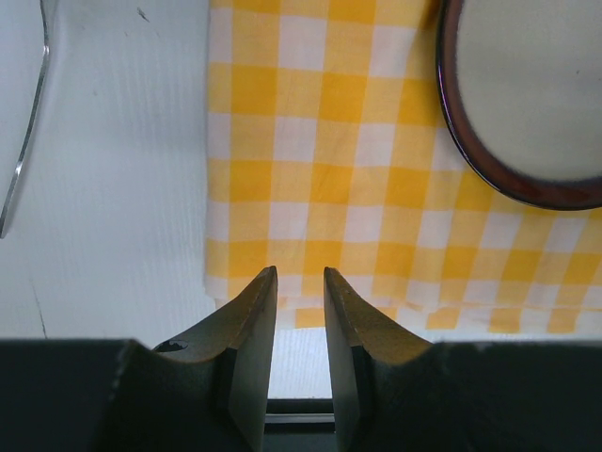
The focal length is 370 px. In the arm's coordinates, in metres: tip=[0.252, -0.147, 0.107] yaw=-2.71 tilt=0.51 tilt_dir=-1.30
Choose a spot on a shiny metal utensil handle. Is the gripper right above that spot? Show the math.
Shiny metal utensil handle: pixel (47, 51)
Going straight down, the gripper lands at: (287, 207)
Error right in the image: about -0.124 m
Error up in the image: about 0.089 m
Image right, in the arm's axes = (cos(yaw), sin(yaw)) = (cos(-2.71), sin(-2.71)) = (-0.908, -0.418)
Image up, in the arm's axes = (-sin(yaw), cos(yaw)) = (0.418, -0.908)
Move = error right * image right + error up * image up = -0.124 * (-0.908, -0.418) + 0.089 * (0.418, -0.908) = (0.150, -0.029) m
New position = tip + move = (0.252, -0.147) + (0.150, -0.029) = (0.402, -0.176) m
Distance to move = sqrt(0.150^2 + (-0.029)^2) = 0.153 m
Lined up (within 0.02 m)? 0.153 >= 0.02, so no
